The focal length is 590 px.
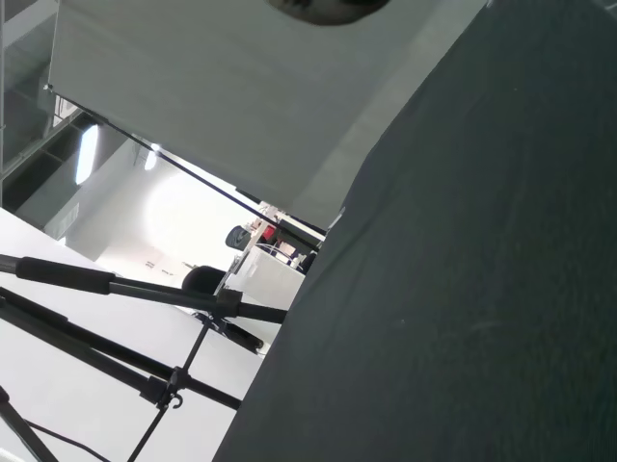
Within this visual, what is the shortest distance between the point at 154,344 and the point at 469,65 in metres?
2.288

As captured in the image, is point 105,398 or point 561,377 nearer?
point 561,377

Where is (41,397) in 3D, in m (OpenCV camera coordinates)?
(-1.039, 0.640, 2.296)

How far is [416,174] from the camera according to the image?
0.513 m

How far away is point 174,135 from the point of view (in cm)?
207.1

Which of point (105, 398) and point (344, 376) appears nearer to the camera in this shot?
point (344, 376)

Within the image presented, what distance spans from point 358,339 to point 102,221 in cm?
687.1

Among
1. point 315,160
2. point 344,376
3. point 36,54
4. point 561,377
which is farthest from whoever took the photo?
point 36,54

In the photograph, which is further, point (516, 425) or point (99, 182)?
point (99, 182)

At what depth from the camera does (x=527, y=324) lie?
0.204 m

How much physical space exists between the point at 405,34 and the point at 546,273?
4.855 ft

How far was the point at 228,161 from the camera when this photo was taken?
2120 mm

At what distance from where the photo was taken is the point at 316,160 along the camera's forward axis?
205.1cm

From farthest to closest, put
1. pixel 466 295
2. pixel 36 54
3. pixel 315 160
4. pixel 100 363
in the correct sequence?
pixel 36 54, pixel 315 160, pixel 100 363, pixel 466 295

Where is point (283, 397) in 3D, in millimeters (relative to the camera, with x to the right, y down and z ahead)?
(-22, 137, 487)

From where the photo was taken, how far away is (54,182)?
6.785 meters

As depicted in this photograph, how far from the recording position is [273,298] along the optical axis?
2.620 m

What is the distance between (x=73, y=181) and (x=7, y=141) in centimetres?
80.8

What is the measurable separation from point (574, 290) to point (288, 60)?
5.339 ft

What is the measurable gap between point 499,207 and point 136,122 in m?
1.952

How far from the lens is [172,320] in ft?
8.758

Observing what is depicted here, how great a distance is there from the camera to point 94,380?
2.352 m

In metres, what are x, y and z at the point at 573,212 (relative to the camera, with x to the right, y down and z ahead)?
(0.097, -0.007, 0.221)
